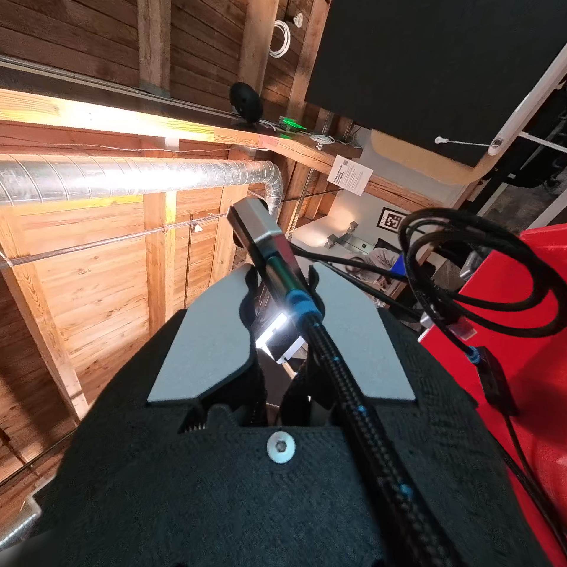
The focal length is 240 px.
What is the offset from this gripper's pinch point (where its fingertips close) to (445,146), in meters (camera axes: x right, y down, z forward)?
(0.289, -0.234, 0.280)

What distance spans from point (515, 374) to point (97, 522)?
0.411m

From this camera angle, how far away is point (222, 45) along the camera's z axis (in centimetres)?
251.7

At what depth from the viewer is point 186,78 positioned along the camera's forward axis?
7.901 feet

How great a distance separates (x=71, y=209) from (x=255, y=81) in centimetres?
243.3

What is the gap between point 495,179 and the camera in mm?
1324

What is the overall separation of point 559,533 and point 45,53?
2855 mm

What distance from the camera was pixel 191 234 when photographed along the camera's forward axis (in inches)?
141.27

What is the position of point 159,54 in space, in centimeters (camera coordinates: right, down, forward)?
(-99.0, -182.3, 189.6)

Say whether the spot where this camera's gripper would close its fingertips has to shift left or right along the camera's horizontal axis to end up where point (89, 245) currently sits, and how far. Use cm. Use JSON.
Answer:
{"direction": "left", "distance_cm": 157.4}

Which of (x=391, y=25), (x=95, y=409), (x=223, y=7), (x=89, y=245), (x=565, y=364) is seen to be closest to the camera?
(x=95, y=409)

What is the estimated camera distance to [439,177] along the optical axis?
44.6cm

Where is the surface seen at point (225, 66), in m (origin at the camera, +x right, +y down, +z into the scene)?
(-0.652, -2.435, 2.674)

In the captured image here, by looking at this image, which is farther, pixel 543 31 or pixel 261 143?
pixel 261 143

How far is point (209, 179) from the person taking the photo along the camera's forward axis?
225.9 centimetres

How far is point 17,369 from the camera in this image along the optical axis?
2521 millimetres

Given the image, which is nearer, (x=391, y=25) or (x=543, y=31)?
(x=543, y=31)

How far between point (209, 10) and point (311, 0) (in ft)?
6.094

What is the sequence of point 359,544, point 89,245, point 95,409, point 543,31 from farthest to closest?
point 89,245 → point 543,31 → point 95,409 → point 359,544

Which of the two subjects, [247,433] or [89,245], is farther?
[89,245]

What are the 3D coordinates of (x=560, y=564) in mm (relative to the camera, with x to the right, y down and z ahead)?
(187, 189, 160)

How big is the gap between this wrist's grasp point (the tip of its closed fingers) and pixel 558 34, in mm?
504

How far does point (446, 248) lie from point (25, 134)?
3124 millimetres

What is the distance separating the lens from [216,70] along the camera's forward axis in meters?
2.607

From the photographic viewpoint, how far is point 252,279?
12.1 centimetres

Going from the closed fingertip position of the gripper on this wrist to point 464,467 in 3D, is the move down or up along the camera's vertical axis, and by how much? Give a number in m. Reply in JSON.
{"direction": "down", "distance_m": 0.048}

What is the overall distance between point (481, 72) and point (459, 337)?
431 millimetres
